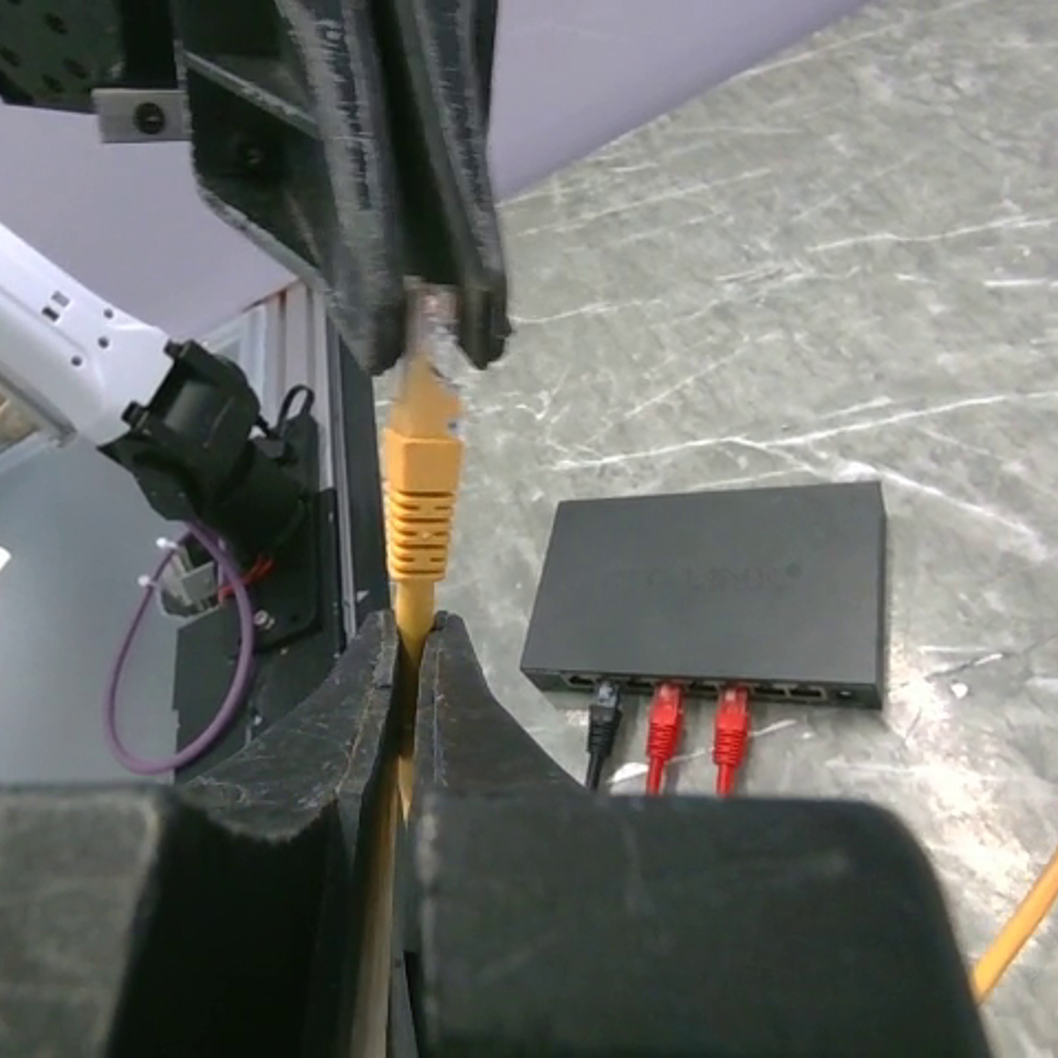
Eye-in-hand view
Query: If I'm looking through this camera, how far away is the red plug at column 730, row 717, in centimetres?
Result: 36.8 cm, roughly.
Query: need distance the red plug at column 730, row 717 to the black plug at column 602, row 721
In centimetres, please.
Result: That's roughly 5.8 cm.
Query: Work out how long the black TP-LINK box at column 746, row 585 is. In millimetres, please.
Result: Best guess, 160 mm.
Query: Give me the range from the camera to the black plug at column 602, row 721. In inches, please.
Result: Somewhere near 15.6 in.
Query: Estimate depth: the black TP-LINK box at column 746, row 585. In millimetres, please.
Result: Around 390 mm.
